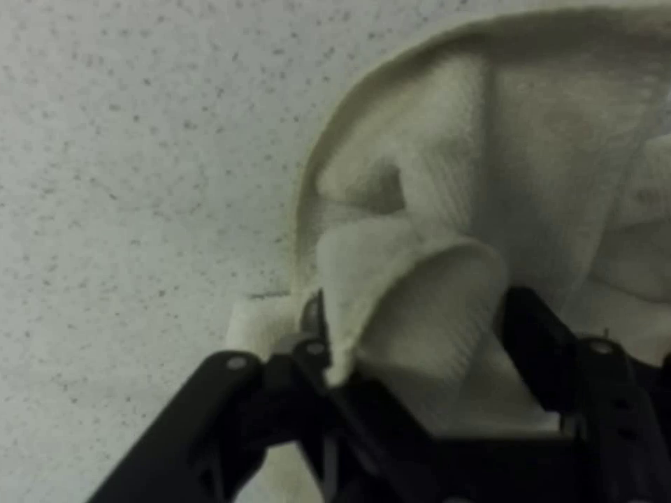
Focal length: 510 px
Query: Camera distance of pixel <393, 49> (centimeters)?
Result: 14.1 centimeters
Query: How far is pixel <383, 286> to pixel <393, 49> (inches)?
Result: 2.6 inches
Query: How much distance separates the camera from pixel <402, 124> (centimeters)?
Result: 14.2 centimeters
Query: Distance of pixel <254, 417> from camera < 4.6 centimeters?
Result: No
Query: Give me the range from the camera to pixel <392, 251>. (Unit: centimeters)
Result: 13.0 centimeters
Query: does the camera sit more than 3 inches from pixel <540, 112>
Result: Yes
